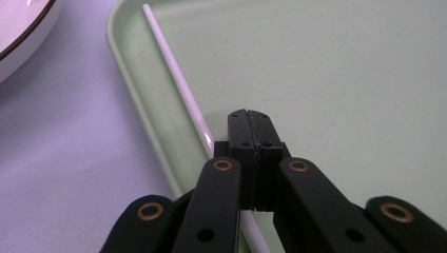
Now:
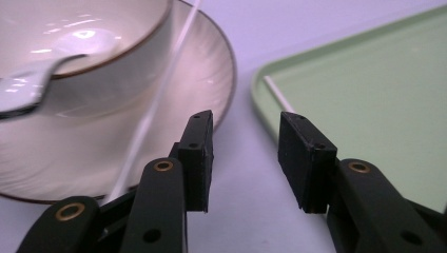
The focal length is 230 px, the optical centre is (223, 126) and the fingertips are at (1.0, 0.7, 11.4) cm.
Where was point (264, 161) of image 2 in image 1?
[114, 130]
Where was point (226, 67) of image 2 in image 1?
out of view
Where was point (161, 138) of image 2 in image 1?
out of view
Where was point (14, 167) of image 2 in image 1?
out of view
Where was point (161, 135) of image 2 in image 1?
out of view
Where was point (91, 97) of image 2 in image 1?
out of view
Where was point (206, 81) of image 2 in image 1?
[26, 3]
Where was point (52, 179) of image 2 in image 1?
out of view
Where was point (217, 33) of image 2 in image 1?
out of view
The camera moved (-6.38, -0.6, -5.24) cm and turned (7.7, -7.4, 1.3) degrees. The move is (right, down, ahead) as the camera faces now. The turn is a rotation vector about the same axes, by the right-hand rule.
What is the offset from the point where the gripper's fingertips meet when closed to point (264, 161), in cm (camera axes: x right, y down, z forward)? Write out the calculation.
Match in image 1: (114, 130)
Lens distortion: small
With the camera's turn undone = (114, 130) rotated by (-7.7, 7.4, -1.3) degrees = (148, 162)
Parallax in x = 148 - 264 = -116 px
Pixels from centre = 148 - 223 = -75 px
Depth = (focal length × move right - pixels from centre × move ahead) / parallax = (230 × (-6.38) - (-75) × (-5.24)) / (-116) = (-1467.4 - 393) / (-116) = -1860.4 / (-116) = 16.0 cm
Right of the camera = (x - centre x) × depth / focal length = (264 - 223) × 16.0 / 230 = 2.9 cm
Down from the camera = (y - centre y) × depth / focal length = (161 - 126) × 16.0 / 230 = 2.4 cm
From the fingertips = (right, down, depth) - fingertips = (2.9, 2.4, 16.0) - (1.0, 0.7, 11.4) = (1.9, 1.7, 4.6) cm
Would closing now pinch that exact spot? no
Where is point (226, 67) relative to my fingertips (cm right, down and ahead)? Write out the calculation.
Match in image 1: out of view, so can't triangulate
Estimated depth ≈ 17.2 cm
Right of the camera = (x - centre x) × depth / focal length = (226 - 223) × 17.2 / 230 = 0.2 cm
Down from the camera = (y - centre y) × depth / focal length = (67 - 126) × 17.2 / 230 = -4.4 cm
From the fingertips = (right, down, depth) - fingertips = (0.2, -4.4, 17.2) - (1.0, 0.7, 11.4) = (-0.8, -5.1, 5.8) cm
Would closing now pinch that exact spot? no
